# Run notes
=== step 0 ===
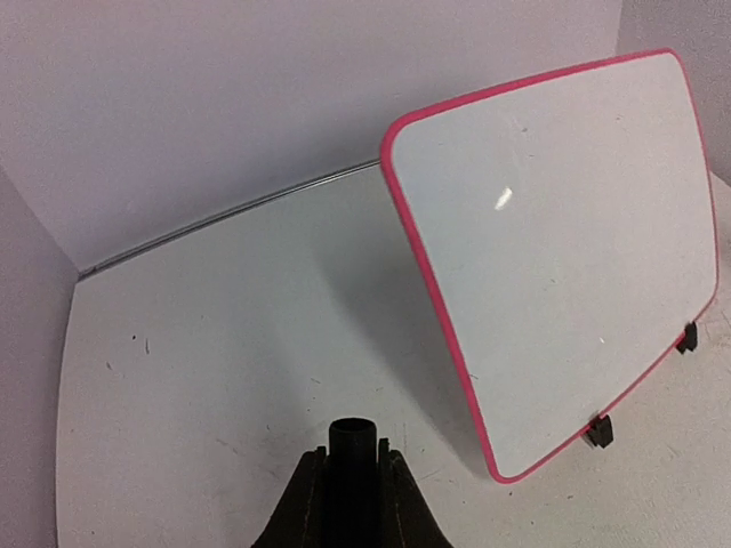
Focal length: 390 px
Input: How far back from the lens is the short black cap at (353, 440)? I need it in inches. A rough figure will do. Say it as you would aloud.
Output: three inches
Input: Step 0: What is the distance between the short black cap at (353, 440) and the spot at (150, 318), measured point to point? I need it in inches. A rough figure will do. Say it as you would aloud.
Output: eighteen inches
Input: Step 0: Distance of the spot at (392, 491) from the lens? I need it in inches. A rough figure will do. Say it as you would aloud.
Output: three inches
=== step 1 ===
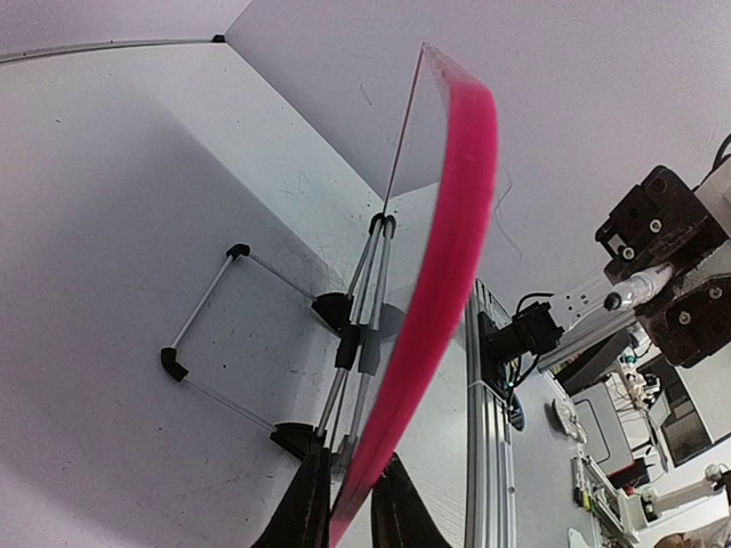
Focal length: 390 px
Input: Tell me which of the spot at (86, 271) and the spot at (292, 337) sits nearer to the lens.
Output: the spot at (86, 271)
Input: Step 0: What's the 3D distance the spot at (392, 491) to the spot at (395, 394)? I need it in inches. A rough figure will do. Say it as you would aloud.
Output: eleven inches
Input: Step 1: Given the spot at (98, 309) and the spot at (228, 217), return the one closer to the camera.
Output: the spot at (98, 309)
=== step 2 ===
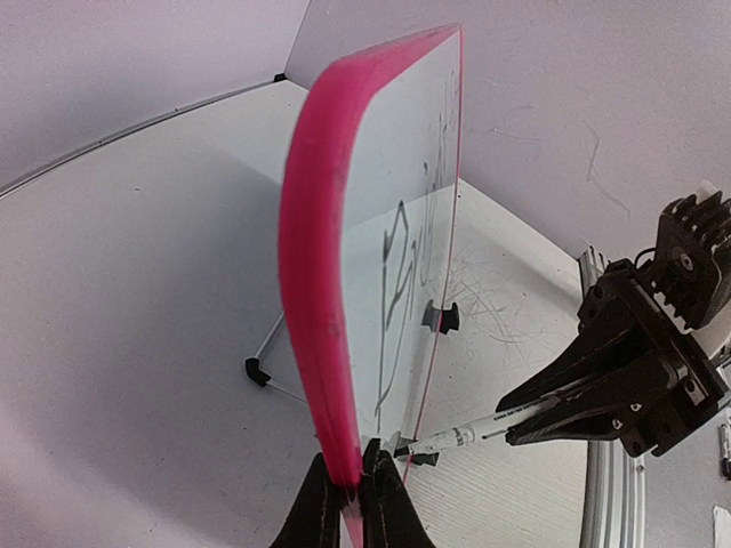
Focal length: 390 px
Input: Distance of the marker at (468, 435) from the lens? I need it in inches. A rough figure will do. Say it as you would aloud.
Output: six inches
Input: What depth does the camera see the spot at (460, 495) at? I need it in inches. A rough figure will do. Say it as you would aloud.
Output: eleven inches
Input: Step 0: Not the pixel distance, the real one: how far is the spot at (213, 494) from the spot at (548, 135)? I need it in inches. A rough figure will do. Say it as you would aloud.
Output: sixteen inches
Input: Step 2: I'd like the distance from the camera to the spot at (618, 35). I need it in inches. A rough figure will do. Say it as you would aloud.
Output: eighteen inches
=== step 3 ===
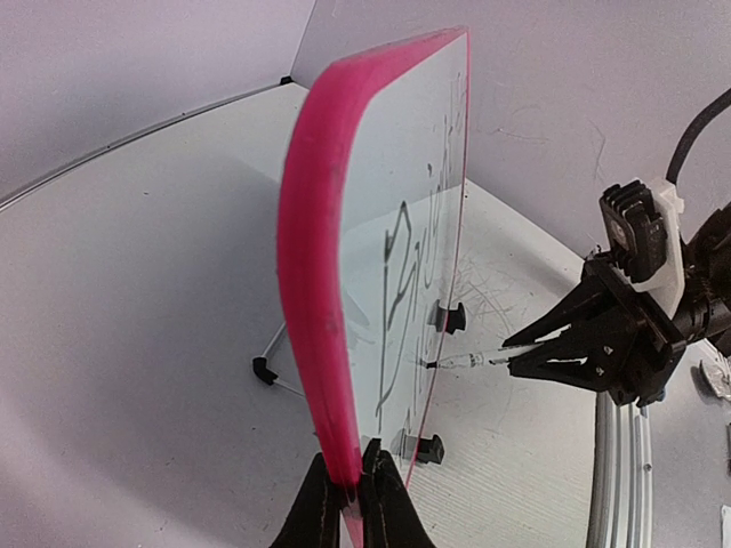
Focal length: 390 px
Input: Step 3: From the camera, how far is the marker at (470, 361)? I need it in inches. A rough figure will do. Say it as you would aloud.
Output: nine inches
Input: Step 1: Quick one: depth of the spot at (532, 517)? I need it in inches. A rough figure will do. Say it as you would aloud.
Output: nineteen inches
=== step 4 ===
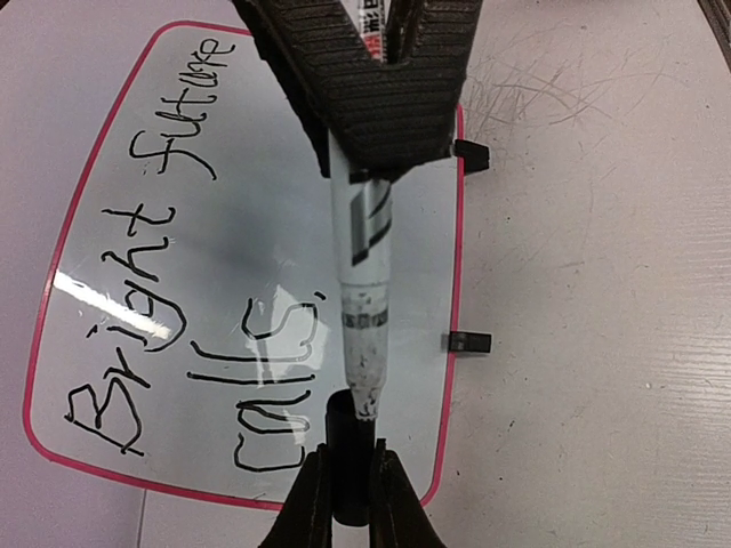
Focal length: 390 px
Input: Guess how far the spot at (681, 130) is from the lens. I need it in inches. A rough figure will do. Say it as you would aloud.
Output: eight inches
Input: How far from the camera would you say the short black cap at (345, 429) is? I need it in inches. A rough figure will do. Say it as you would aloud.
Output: three inches
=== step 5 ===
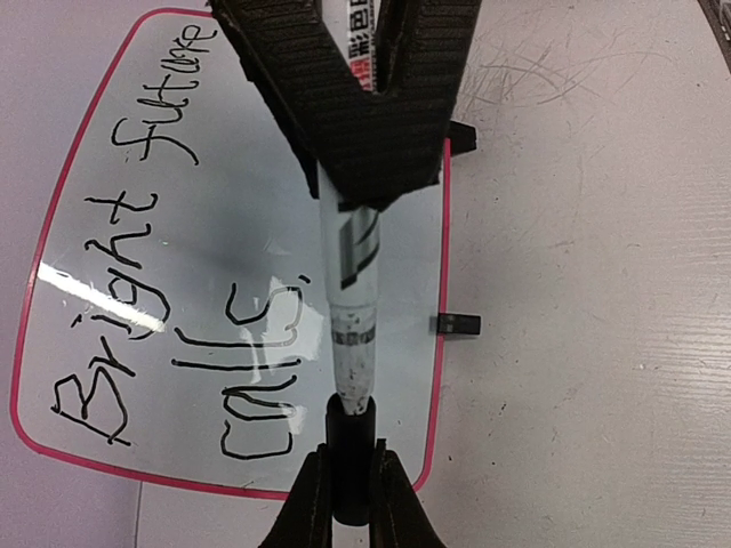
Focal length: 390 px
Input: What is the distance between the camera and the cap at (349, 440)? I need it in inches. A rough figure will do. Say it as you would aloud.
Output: three inches
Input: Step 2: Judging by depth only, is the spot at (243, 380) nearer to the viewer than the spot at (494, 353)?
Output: yes
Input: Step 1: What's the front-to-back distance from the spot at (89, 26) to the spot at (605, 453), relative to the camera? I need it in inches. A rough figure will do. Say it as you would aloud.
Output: thirty-eight inches
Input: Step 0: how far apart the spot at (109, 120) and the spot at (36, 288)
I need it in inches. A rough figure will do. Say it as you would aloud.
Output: eleven inches
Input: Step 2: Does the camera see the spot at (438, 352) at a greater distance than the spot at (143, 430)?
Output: yes
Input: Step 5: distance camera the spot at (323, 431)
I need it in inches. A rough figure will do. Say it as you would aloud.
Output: nine inches
